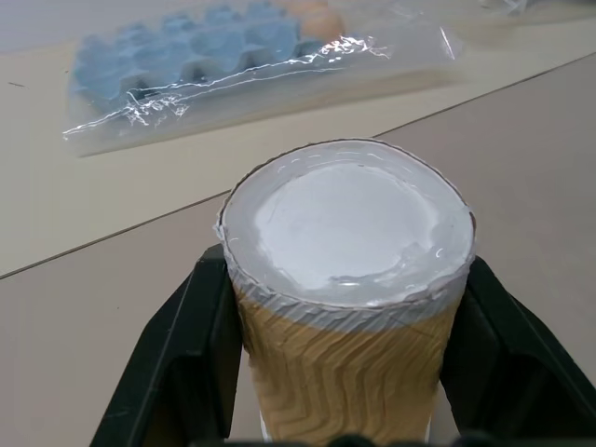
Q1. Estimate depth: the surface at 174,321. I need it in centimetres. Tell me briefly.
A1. The surface at 174,321 has a depth from the camera of 6.5 centimetres.

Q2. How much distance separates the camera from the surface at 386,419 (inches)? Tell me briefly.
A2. In camera coordinates, the surface at 386,419 has a depth of 2.9 inches.

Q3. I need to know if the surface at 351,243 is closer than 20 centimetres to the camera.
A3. yes

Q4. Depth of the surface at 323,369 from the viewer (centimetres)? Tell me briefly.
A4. The estimated depth of the surface at 323,369 from the camera is 6.5 centimetres.

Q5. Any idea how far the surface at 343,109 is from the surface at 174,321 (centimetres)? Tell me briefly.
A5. Taking depth into account, the surface at 343,109 and the surface at 174,321 are 23.6 centimetres apart.

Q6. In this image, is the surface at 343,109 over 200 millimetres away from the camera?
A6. yes

